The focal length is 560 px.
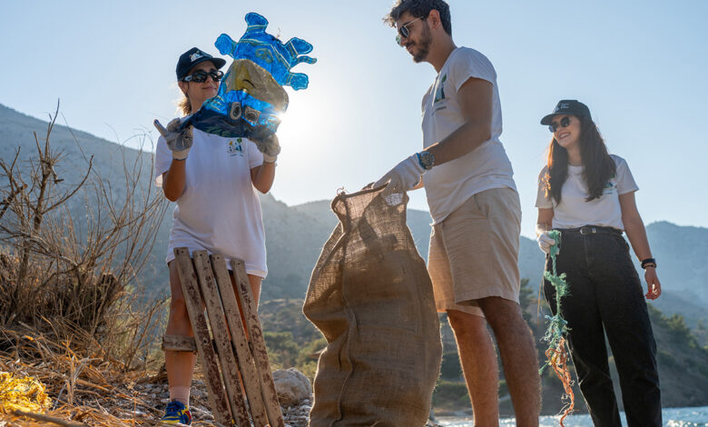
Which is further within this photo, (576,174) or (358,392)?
(576,174)

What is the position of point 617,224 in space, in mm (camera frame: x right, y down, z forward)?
(1411, 61, 2971)

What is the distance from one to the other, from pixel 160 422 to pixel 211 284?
0.77m

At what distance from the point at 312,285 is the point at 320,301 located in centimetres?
7

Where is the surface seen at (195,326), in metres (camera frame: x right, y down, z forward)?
(-0.64, 0.46, 2.25)

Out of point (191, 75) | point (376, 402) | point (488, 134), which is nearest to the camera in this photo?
point (376, 402)

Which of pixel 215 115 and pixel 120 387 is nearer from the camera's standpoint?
pixel 215 115

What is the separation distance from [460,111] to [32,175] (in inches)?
115

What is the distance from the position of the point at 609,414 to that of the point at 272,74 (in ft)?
7.63

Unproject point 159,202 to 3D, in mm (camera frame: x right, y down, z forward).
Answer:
(-1338, -78, 3816)

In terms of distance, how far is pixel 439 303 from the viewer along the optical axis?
235 cm

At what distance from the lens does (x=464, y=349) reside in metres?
2.32

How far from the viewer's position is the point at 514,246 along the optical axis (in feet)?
7.02

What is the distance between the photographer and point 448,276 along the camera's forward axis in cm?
234

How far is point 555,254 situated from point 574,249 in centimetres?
11

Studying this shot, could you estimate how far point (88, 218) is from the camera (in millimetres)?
3887

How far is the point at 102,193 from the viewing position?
392 cm

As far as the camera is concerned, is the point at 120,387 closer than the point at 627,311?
No

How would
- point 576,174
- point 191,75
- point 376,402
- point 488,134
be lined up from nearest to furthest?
point 376,402, point 488,134, point 191,75, point 576,174

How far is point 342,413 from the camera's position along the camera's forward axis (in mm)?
1881

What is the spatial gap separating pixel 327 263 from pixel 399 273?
0.28 metres

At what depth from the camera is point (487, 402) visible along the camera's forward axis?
7.39 feet

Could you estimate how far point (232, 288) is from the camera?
2424 millimetres
